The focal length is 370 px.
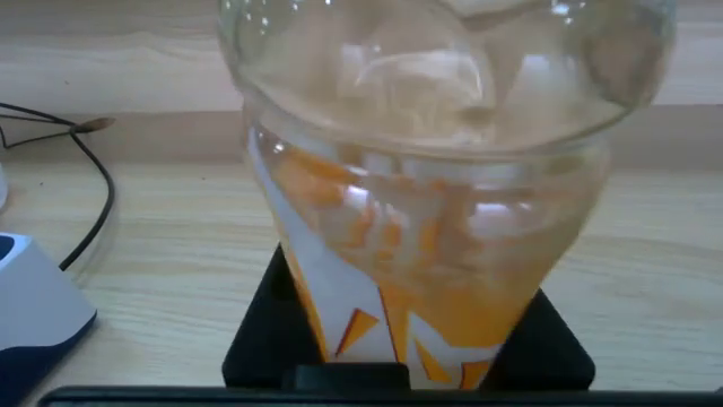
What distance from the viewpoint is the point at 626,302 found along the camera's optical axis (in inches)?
8.32

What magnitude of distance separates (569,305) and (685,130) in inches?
10.19

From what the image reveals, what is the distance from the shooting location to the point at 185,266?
0.848ft

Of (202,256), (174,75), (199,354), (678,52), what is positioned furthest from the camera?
(174,75)

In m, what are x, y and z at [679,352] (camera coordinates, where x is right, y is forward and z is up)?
(0.162, 0.187, -0.076)

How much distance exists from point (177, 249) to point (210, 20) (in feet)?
0.933

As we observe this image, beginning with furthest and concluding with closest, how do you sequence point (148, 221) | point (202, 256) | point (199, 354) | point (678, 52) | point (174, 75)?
point (174, 75), point (678, 52), point (148, 221), point (202, 256), point (199, 354)

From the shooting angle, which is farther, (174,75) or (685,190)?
(174,75)

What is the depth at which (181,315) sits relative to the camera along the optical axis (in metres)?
0.224

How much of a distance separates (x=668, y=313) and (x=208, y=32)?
0.486m

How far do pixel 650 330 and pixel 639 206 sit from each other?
0.368ft

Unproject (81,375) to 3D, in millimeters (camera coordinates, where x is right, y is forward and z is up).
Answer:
(-148, 197, -92)

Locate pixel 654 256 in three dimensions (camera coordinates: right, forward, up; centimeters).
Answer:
(18.7, 23.4, -3.4)

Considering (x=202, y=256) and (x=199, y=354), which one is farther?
(x=202, y=256)

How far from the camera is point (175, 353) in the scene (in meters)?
0.204

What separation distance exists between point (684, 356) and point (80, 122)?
25.38 inches

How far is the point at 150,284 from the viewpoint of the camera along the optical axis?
0.247 meters

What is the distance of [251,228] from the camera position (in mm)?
285

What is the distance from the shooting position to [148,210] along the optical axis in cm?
31.7

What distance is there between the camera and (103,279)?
254mm

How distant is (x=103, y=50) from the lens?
18.26 inches

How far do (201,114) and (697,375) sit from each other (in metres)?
0.511

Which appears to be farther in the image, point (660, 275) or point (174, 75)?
point (174, 75)
